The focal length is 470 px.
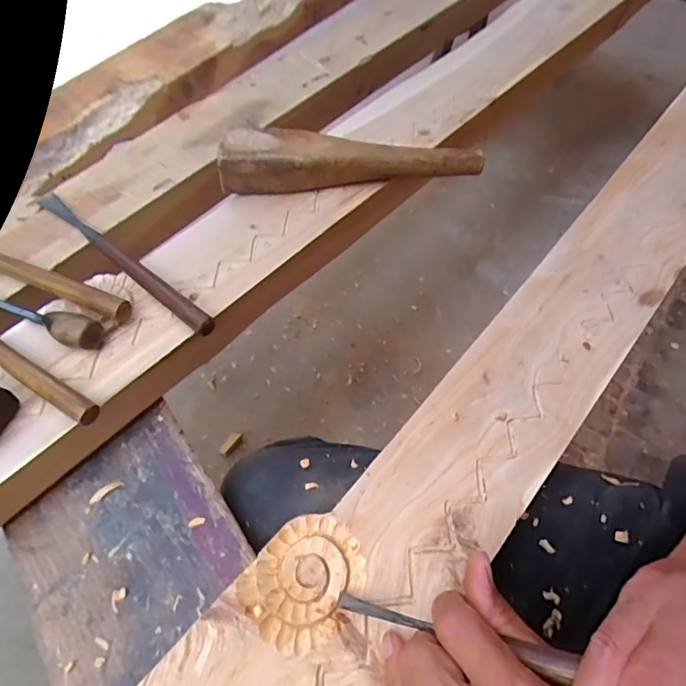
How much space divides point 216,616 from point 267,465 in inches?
5.37

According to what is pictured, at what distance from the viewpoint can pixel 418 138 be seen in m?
0.559

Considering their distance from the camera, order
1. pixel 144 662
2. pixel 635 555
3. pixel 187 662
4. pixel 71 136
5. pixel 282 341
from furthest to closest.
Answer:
pixel 282 341
pixel 71 136
pixel 635 555
pixel 144 662
pixel 187 662

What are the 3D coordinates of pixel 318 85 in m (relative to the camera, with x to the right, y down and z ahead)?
(-0.033, -0.350, 0.633)

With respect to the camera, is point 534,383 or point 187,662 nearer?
point 187,662

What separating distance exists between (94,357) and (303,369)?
71.6 cm

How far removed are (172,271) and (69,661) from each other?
30.8 cm

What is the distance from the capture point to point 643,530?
0.364 meters

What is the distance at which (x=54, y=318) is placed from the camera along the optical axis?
38.6 centimetres

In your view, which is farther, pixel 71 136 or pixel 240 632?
pixel 71 136

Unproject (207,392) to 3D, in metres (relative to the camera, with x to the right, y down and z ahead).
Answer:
(-0.303, 0.111, 1.039)

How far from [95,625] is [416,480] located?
25.1 cm

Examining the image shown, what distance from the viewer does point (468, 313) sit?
3.996 feet

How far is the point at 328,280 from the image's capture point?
3.979 ft

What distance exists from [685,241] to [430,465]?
396 mm

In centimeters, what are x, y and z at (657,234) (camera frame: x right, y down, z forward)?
(34.6, -12.0, 51.3)

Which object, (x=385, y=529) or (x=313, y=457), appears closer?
(x=385, y=529)

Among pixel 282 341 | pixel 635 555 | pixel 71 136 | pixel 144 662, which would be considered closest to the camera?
pixel 144 662

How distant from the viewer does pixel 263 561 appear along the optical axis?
307 millimetres

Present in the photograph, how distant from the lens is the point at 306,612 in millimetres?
292

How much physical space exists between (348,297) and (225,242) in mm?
752

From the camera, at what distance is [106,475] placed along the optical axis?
389 mm

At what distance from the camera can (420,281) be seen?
1264 mm
